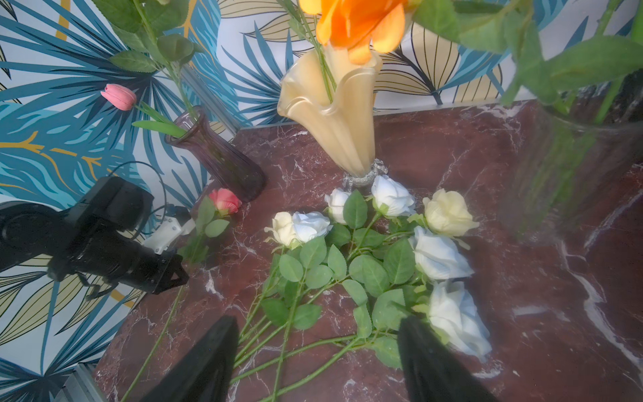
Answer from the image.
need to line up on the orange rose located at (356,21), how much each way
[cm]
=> right by 2 and up by 11
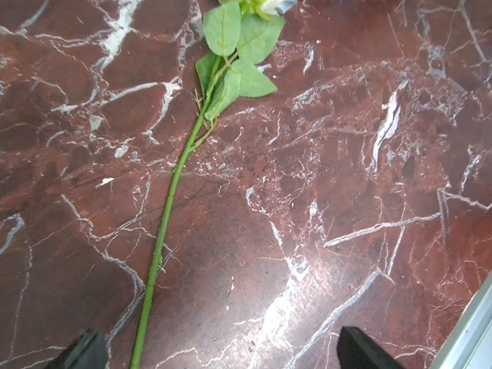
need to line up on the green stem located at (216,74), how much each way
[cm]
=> left by 1 and up by 8
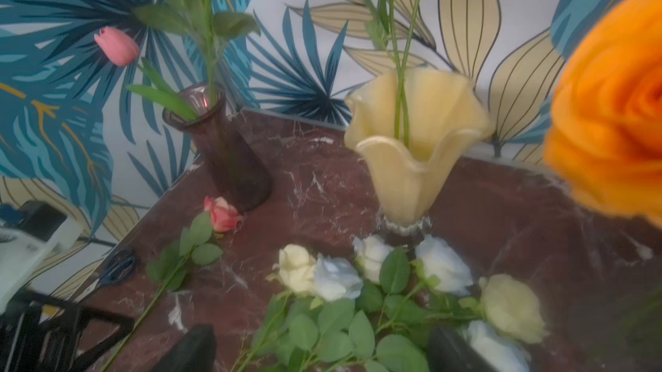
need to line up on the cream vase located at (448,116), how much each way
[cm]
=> right by 15 and up by 1
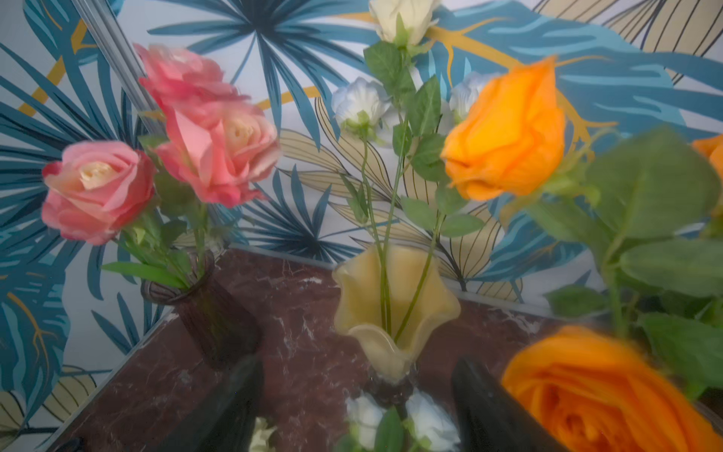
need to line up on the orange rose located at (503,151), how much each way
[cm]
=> right by 7 and up by 6
